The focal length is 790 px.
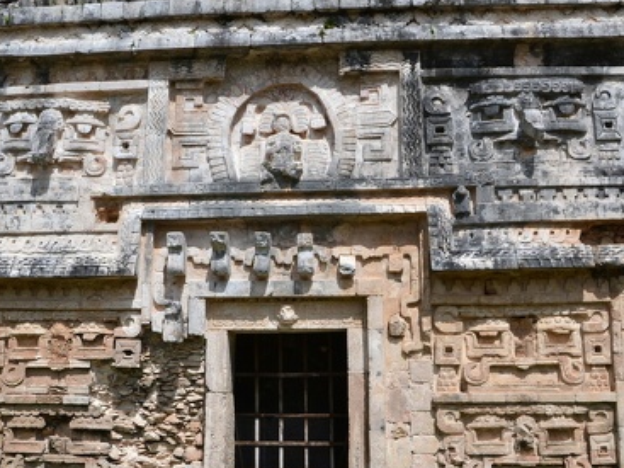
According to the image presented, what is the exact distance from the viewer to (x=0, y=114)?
898 centimetres

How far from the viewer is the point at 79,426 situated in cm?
808

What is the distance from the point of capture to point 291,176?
830 centimetres

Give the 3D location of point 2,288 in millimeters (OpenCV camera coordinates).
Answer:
(-3337, 587, 8447)

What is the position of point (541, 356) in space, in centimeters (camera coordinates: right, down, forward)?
(230, 123, 791)

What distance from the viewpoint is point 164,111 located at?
8645mm

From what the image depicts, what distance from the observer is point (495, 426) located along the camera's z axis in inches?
307

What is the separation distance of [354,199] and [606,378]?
3077mm

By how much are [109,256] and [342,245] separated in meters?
2.46

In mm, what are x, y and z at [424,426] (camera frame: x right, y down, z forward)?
(1114, 1908, 7793)

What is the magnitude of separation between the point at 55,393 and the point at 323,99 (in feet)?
13.9

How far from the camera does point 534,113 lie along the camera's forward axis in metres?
8.28

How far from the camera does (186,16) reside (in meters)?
8.71

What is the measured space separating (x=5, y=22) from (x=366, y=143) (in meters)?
4.29

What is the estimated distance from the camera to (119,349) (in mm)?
8124

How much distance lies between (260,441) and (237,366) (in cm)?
89

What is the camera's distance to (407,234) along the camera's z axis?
821 centimetres

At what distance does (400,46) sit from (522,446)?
14.2 ft
